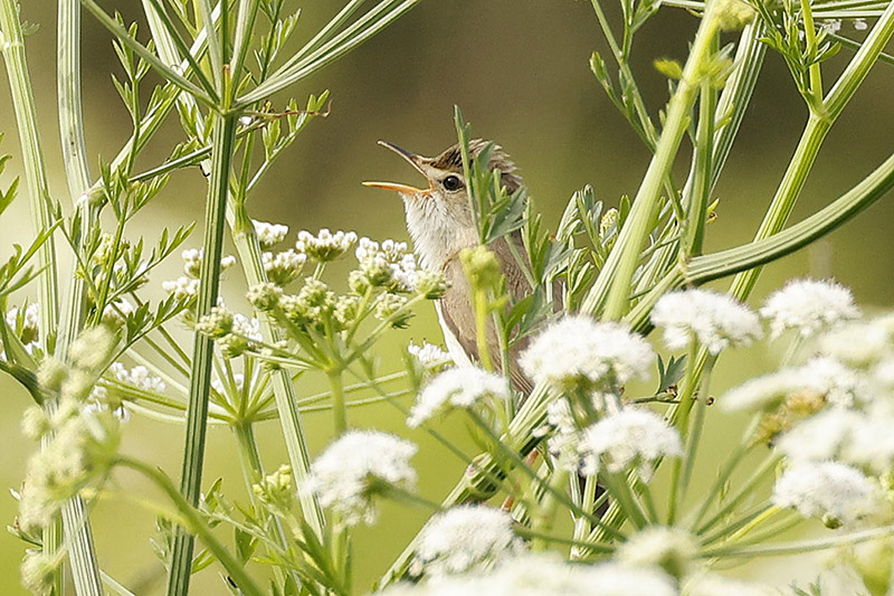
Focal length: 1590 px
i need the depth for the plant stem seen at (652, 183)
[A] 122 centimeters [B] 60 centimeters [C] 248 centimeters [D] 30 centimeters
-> D
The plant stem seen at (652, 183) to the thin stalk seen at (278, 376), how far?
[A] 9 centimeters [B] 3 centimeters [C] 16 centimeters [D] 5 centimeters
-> A
